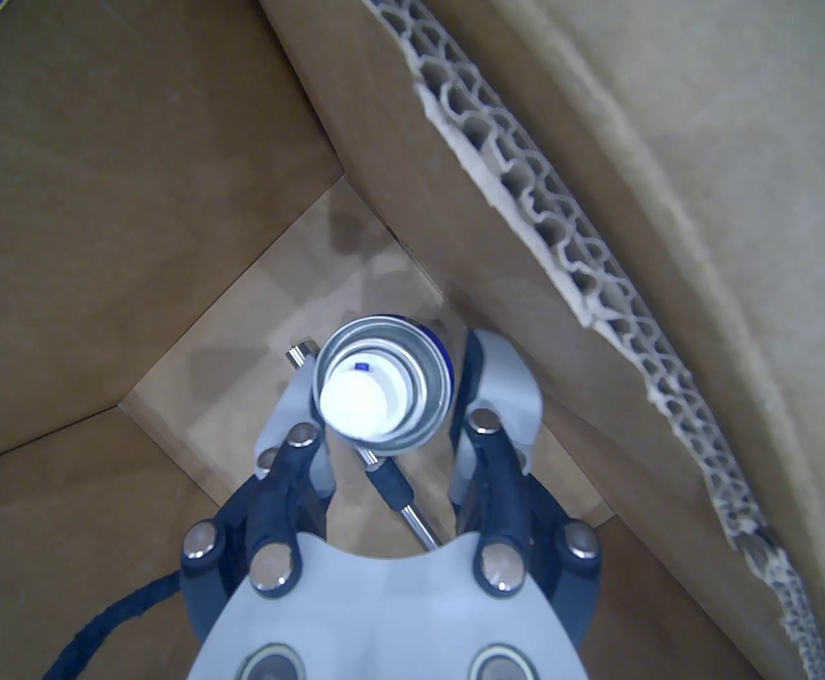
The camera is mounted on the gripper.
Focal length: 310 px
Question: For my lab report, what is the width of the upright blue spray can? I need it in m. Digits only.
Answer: 0.045

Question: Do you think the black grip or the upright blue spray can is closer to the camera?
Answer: upright blue spray can

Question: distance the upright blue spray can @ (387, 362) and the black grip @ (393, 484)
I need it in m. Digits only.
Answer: 0.127

